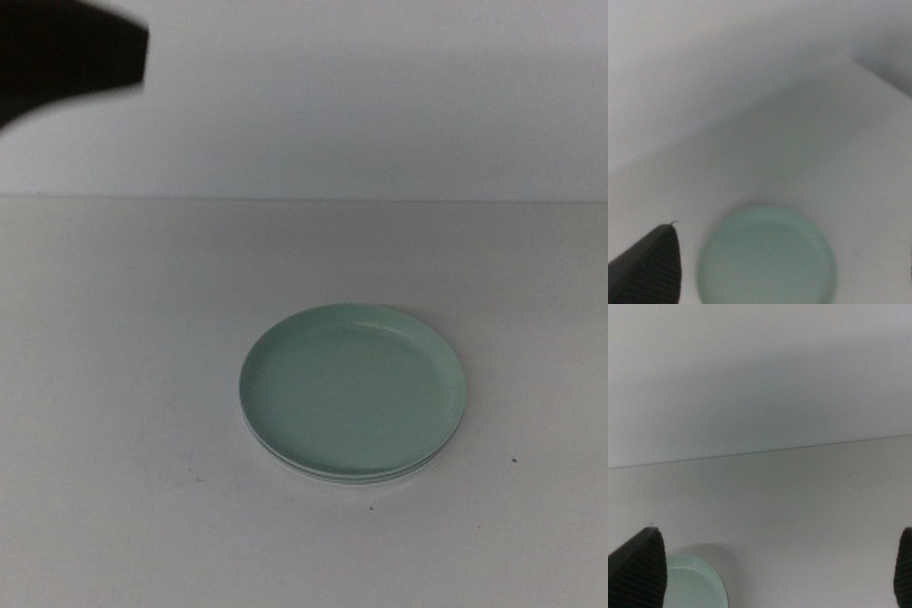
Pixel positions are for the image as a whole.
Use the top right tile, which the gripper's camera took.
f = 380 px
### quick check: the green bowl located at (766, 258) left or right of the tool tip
left

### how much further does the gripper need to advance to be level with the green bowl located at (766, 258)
13.7 inches

